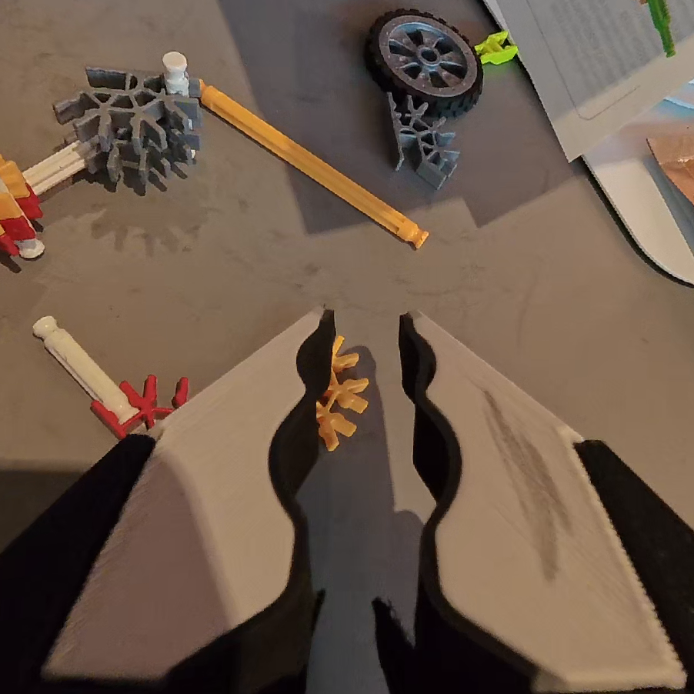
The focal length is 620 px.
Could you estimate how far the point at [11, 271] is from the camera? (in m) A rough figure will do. 0.16 metres from the camera.
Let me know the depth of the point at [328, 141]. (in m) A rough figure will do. Estimated at 0.21 metres.
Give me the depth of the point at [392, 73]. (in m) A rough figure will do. Its depth is about 0.22 metres.
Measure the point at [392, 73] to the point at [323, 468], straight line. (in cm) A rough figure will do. Roughly 14 centimetres in a straight line.
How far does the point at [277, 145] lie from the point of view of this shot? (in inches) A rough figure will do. Somewhere near 8 inches.
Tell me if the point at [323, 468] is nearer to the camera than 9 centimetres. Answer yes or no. no
